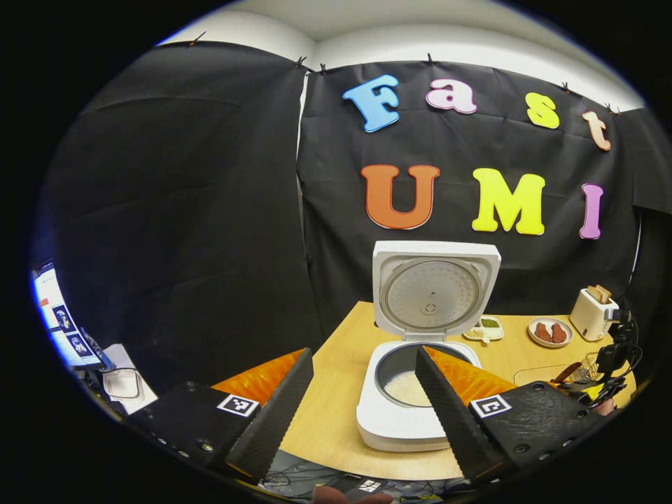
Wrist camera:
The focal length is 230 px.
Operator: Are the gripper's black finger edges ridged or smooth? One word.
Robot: Ridged
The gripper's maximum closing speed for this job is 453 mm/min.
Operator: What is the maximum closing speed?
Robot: The maximum closing speed is 453 mm/min.
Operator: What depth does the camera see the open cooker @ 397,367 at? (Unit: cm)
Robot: about 40.9 cm
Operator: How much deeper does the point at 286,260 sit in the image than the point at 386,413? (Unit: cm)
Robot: about 69.1 cm
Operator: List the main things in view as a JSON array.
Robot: ["rice cooker", "toaster", "plate of food", "colorful letters", "black curtain", "table", "gripper fingers"]
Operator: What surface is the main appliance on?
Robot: It is on a light wooden table.
